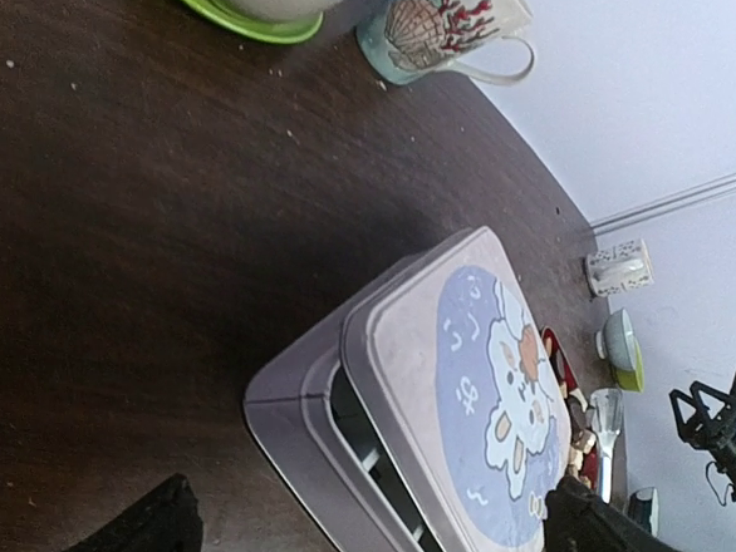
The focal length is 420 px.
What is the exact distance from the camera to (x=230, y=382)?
17.7 cm

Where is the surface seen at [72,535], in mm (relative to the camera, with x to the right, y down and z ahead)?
(-107, 93, 107)

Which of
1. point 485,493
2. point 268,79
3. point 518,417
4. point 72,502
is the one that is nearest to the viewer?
point 72,502

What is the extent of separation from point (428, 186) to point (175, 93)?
224 mm

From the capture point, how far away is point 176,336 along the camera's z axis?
16.4 cm

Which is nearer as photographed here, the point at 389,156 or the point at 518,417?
the point at 518,417

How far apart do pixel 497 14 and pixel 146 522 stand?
35.6 cm

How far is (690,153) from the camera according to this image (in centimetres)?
67.0

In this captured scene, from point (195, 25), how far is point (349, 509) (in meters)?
0.28

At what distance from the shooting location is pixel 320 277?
0.770ft

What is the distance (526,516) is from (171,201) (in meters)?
0.24

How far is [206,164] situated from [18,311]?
0.12m

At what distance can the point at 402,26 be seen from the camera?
30.7cm

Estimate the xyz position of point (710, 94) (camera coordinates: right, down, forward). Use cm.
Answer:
(59.4, -32.1, 52.3)

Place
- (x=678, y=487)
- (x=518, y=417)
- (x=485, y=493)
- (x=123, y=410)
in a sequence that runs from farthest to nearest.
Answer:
1. (x=678, y=487)
2. (x=518, y=417)
3. (x=485, y=493)
4. (x=123, y=410)

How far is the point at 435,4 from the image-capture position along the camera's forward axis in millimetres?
282

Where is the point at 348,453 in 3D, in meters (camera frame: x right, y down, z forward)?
(-0.007, 0.065, 0.146)

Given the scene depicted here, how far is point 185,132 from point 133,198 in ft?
0.16

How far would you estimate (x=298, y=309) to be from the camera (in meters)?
0.22

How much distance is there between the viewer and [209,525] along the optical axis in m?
0.15

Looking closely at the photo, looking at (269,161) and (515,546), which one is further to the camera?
(269,161)

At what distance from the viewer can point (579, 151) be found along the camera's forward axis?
703mm
